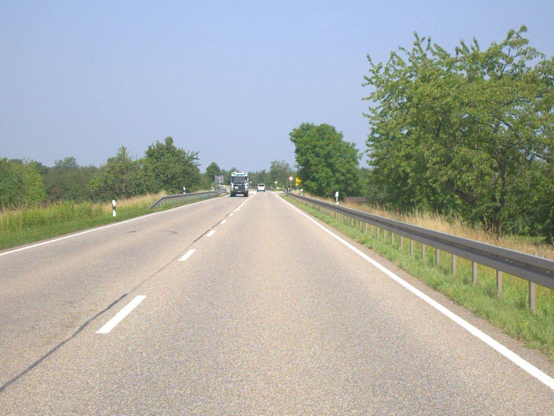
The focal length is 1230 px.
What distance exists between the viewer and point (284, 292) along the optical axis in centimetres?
1761

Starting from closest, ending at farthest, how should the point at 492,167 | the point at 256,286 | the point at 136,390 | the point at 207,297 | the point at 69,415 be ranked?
1. the point at 69,415
2. the point at 136,390
3. the point at 207,297
4. the point at 256,286
5. the point at 492,167

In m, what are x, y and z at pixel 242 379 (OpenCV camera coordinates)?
(-0.28, 1.36, 9.81)

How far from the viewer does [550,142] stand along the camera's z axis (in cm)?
3860

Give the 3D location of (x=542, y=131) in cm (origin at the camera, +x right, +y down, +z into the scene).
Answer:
(837, -241, 3865)

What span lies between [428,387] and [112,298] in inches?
301

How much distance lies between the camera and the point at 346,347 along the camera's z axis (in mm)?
11763

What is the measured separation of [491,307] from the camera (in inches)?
582

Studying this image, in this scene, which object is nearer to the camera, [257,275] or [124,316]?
[124,316]

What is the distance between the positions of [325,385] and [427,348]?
247 centimetres

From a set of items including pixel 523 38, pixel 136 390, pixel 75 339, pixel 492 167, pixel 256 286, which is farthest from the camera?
pixel 523 38

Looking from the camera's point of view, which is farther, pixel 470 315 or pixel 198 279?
pixel 198 279

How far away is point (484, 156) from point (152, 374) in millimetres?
29981

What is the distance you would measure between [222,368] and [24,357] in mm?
1840

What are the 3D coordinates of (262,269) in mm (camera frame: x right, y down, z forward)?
(-271, 1121, 22630)

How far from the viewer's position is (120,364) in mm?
10462

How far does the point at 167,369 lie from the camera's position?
10.3 meters

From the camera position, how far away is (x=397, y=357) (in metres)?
11.2

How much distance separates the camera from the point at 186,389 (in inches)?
364

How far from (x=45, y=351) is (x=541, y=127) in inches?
1174

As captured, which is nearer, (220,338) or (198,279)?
(220,338)

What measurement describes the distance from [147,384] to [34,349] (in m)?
2.29

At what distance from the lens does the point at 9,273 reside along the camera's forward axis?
2050 centimetres
